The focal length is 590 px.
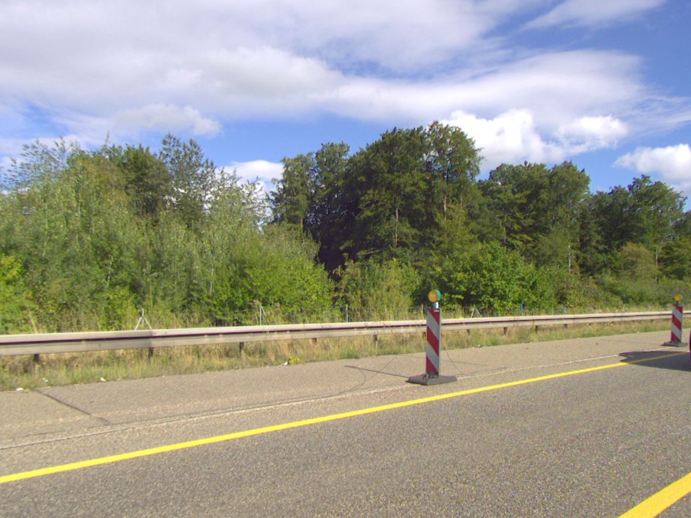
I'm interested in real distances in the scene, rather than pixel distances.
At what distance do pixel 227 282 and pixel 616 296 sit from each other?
31.7 meters

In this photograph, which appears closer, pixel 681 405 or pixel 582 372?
pixel 681 405

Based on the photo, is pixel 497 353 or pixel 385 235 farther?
pixel 385 235

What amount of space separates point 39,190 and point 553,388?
21.5 meters

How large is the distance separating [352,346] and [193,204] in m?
43.3

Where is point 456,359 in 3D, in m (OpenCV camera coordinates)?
(2.34, 2.06, 12.59)

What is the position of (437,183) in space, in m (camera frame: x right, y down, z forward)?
(12.15, -9.61, 80.25)

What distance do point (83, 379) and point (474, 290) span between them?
2484 cm

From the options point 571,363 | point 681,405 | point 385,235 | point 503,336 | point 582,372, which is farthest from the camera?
point 385,235

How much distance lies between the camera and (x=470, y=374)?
10.4 m

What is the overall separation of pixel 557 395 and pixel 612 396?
0.77 m

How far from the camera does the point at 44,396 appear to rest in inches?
297

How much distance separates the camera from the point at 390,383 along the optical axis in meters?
9.31

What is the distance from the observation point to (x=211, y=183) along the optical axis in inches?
2188

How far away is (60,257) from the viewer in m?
23.1

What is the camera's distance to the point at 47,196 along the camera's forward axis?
2734 centimetres

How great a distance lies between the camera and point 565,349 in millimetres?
15436

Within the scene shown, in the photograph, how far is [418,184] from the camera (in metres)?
80.4

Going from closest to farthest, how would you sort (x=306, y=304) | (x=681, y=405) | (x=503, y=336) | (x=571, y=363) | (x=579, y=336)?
(x=681, y=405), (x=571, y=363), (x=503, y=336), (x=579, y=336), (x=306, y=304)

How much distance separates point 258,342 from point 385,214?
215 ft

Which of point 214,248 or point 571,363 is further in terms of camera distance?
point 214,248

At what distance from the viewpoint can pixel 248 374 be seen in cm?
994

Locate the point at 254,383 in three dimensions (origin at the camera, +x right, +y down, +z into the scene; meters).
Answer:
(-1.39, 1.85, 8.88)
